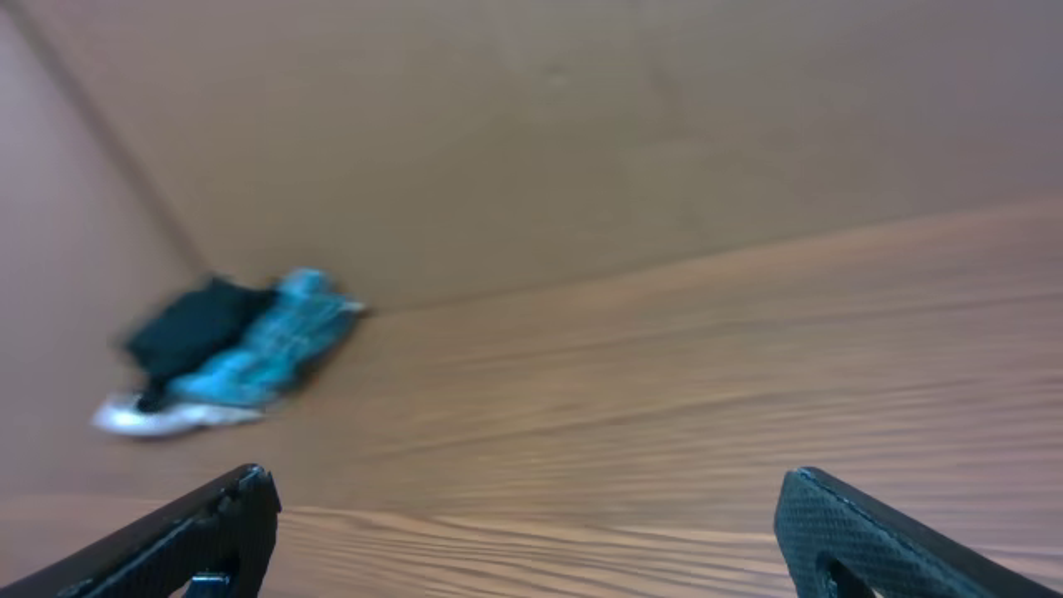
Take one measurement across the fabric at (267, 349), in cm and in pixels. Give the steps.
Actual span ≈ 22.9 cm
Opposite edges: (211, 402), (331, 292)
Apparent span = √((331 - 211)² + (402 - 292)²) = 163 px
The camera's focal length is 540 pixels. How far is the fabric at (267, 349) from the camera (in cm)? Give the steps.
Depth = focal length · actual span / apparent span = 540 · 22.9 / 163 = 75.9 cm
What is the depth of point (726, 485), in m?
0.323
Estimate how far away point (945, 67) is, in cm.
44.9
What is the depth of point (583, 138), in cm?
59.4
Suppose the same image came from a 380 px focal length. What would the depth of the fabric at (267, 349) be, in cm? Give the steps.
Depth = focal length · actual span / apparent span = 380 · 22.9 / 163 = 53.4 cm
